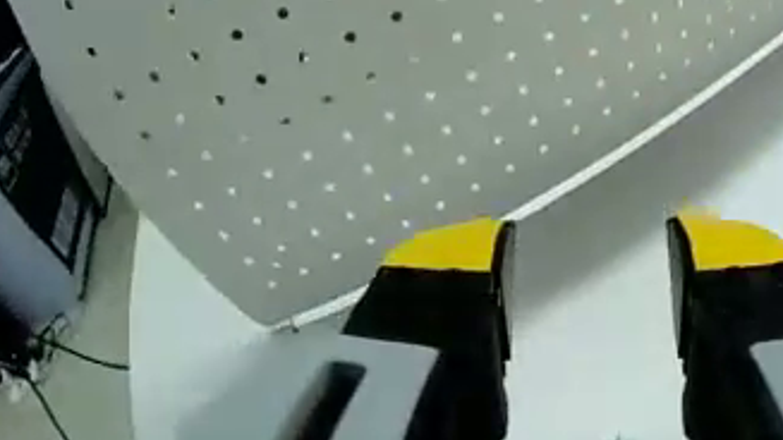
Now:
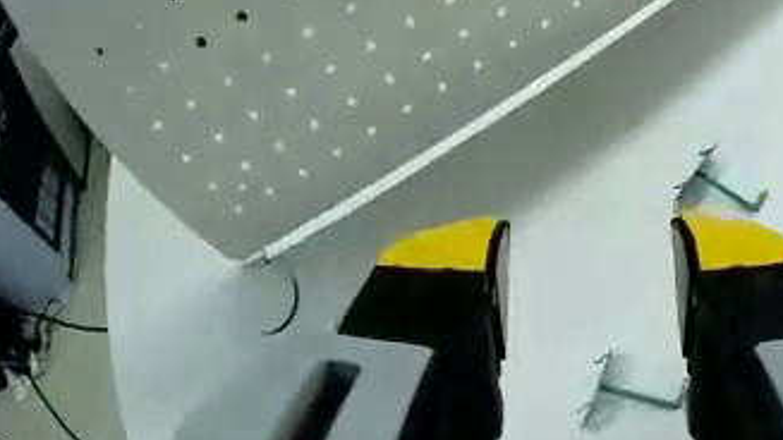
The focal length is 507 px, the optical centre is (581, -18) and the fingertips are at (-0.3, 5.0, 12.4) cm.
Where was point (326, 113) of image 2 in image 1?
[363, 206]
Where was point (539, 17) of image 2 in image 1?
[571, 125]
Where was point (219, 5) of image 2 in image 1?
[265, 109]
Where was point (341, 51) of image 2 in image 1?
[379, 153]
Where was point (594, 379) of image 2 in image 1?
out of view
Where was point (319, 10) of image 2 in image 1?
[360, 117]
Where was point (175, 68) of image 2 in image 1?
[218, 158]
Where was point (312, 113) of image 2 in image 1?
[349, 206]
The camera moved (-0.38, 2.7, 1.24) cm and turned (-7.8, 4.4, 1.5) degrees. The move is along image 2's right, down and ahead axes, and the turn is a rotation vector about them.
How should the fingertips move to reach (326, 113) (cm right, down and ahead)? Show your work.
Same point in image 1: (363, 206)
Lens distortion: too large to triangulate
Depth by eye: about 25.0 cm
Right of the camera: about -14.1 cm
Down from the camera: about 7.3 cm
Offset = (right, down, depth) - fingertips = (-14.1, 7.3, 25.0) - (-0.3, 5.0, 12.4) = (-13.8, 2.3, 12.6) cm
Is that point where the fingertips would close? no
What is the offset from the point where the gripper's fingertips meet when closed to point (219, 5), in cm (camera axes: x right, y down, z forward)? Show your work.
Same point in image 1: (265, 109)
Lens distortion: too large to triangulate
Depth by eye: about 19.3 cm
Right of the camera: about -16.9 cm
Down from the camera: about 1.1 cm
Offset = (right, down, depth) - fingertips = (-16.9, 1.1, 19.3) - (-0.3, 5.0, 12.4) = (-16.6, -3.9, 6.9) cm
Is that point where the fingertips would close? no
